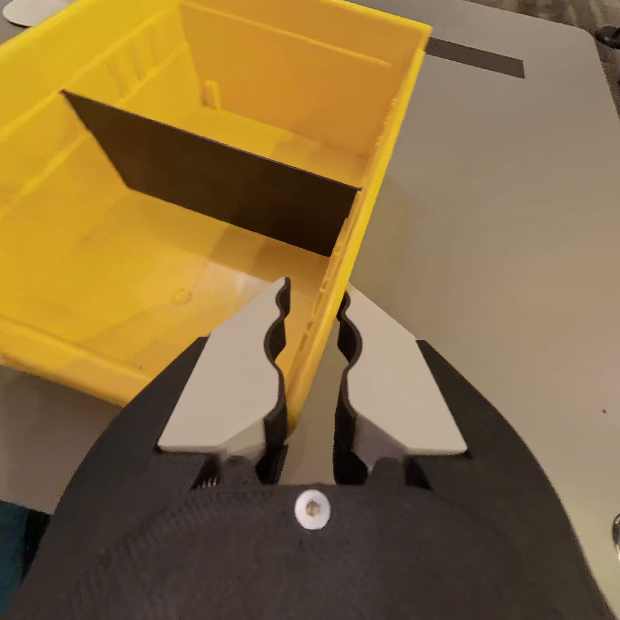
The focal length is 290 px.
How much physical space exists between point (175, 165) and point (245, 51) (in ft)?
0.44

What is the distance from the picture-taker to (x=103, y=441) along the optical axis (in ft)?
0.21

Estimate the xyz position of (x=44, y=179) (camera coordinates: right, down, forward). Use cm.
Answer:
(-17.2, -8.5, 18.9)

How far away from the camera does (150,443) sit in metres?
0.06

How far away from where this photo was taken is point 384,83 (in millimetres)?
234

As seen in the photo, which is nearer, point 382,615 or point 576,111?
point 382,615

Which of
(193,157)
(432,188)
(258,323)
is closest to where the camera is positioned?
(258,323)

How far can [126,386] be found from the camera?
0.13 metres

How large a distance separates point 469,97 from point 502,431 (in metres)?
0.43

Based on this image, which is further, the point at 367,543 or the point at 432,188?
the point at 432,188

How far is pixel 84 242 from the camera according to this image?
22.3 cm

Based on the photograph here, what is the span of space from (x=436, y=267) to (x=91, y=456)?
0.819 ft

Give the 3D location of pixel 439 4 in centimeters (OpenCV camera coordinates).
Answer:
(20.1, -47.5, 45.1)

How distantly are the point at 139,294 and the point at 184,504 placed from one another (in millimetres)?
194

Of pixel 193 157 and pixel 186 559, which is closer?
pixel 186 559

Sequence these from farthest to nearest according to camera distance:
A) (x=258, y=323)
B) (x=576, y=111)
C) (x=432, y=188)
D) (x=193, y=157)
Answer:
(x=576, y=111) → (x=432, y=188) → (x=193, y=157) → (x=258, y=323)

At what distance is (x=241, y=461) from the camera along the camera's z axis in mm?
60

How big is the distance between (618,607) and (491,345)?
0.507ft

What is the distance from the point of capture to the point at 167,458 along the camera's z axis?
6.1cm

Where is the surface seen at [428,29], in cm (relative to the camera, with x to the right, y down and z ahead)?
(8.3, -19.7, 20.2)

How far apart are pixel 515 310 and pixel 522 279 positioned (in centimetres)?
3.3

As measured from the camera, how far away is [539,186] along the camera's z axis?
0.980 ft

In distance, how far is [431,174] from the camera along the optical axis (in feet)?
0.96
